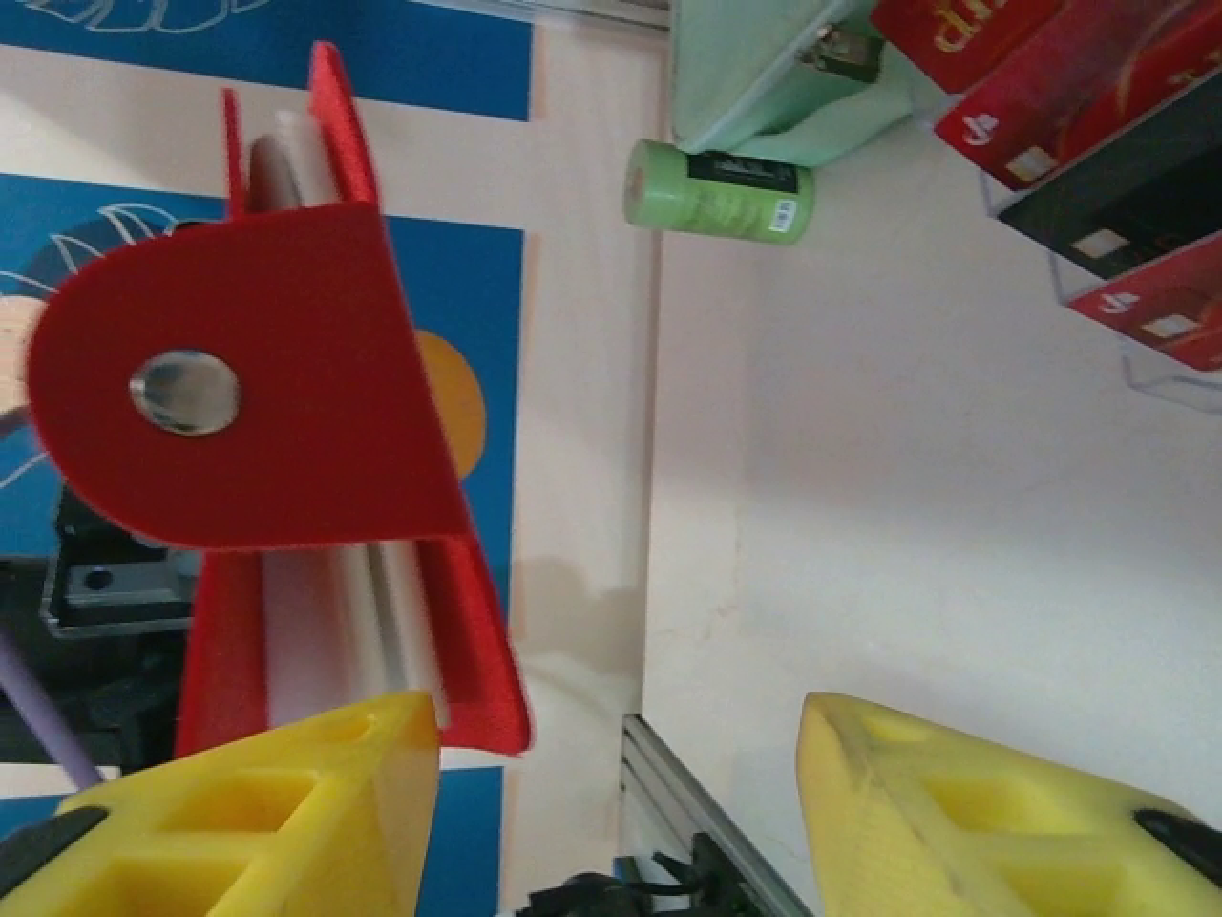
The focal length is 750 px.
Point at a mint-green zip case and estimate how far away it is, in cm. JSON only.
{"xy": [764, 77], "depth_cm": 32.7}
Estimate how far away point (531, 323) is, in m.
0.74
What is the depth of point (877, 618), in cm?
37.7
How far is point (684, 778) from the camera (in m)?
0.62
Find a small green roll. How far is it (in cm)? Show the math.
Position in the image: (722, 191)
Edges: (625, 180), (811, 211)
Size in the image = sqrt((811 - 625)^2 + (211 - 180)^2) = 189 px
Actual size ≈ 11.4 cm
Distance from the camera = focal length * actual size / size in the image = 750 * 11.4 / 189 = 45.2 cm
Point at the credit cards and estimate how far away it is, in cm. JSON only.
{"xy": [1070, 115], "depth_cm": 18.7}
